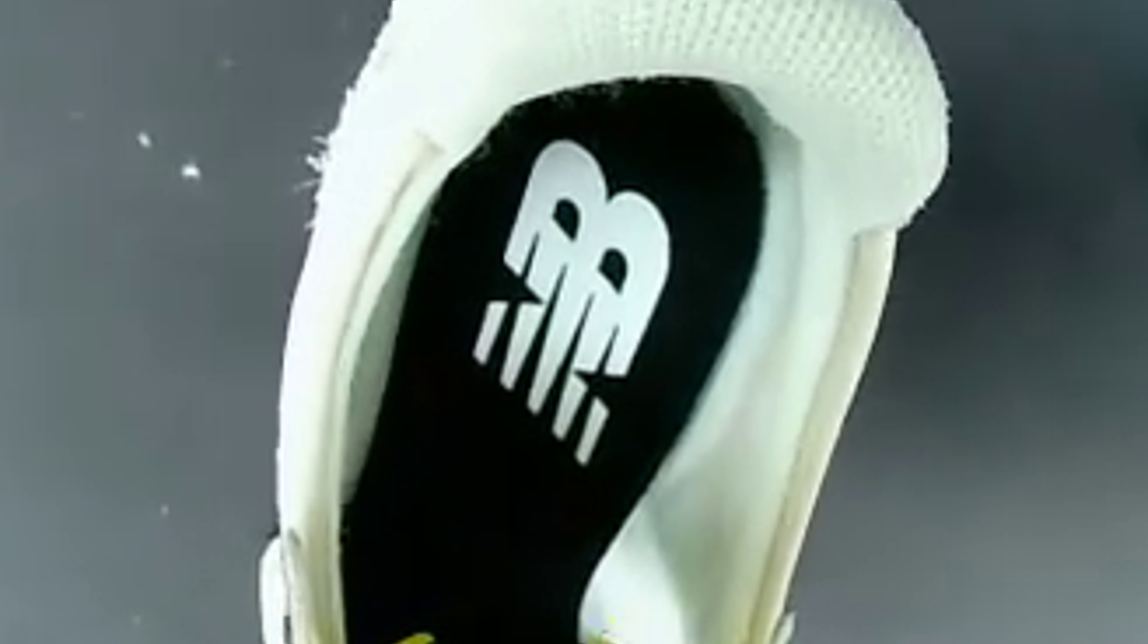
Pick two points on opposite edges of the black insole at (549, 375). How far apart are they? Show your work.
True size ≈ 5.8 cm
Opposite edges: (399, 326), (688, 422)
Apparent size = √((688 - 399)² + (422 - 326)²) = 305 px
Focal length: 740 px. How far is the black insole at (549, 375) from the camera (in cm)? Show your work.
Depth = focal length · true size / apparent size = 740 · 5.8 / 305 = 14.1 cm
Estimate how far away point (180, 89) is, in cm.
15.2
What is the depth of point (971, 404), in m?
0.187
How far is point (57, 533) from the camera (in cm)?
20.4
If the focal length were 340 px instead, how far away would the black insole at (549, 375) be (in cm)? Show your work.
Depth = focal length · true size / apparent size = 340 · 5.8 / 305 = 6.5 cm
